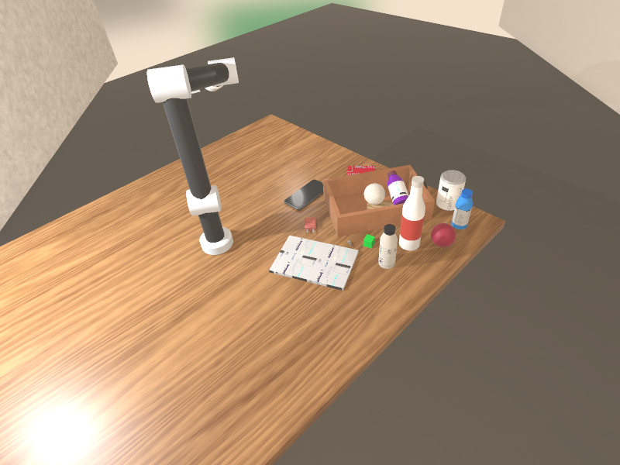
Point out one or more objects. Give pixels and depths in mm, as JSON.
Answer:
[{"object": "ball", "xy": [443, 235], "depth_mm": 1141}, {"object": "bottle", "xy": [387, 247], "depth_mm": 1085}]

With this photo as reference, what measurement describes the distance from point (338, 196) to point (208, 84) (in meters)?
0.54

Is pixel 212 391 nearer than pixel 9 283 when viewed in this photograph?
Yes

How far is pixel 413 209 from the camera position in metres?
1.09

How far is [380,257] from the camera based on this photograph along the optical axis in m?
1.13

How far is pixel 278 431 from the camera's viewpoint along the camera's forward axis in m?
0.84

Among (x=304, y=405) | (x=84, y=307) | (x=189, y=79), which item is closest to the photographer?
(x=304, y=405)

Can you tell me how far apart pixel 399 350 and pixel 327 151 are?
1.05m

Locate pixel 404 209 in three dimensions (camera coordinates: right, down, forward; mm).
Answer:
(256, -62, 1106)

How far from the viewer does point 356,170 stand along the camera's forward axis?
142.1 cm

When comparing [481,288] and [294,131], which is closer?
[294,131]

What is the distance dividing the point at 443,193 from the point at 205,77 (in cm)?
76.6

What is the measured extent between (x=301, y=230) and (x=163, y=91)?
1.850ft

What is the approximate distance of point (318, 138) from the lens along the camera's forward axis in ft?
5.52

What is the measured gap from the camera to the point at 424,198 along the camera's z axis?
126.8cm

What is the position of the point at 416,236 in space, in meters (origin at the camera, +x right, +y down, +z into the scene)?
(0.299, 0.012, 1.150)

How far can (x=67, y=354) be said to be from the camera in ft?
3.31

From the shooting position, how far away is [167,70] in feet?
2.98
